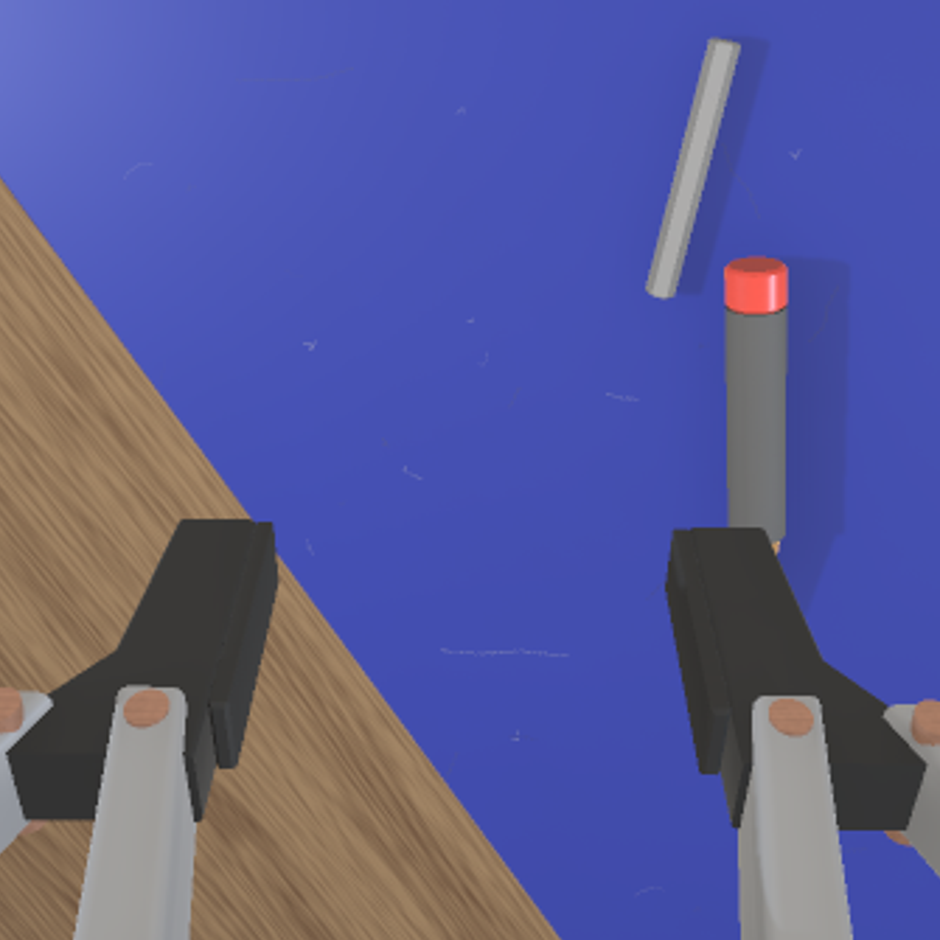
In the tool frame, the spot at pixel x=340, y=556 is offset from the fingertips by 0.045 meters to the left, 0.146 meters down and 0.161 meters forward.
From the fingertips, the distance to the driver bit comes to 0.168 meters.
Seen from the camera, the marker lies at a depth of 0.300 meters.
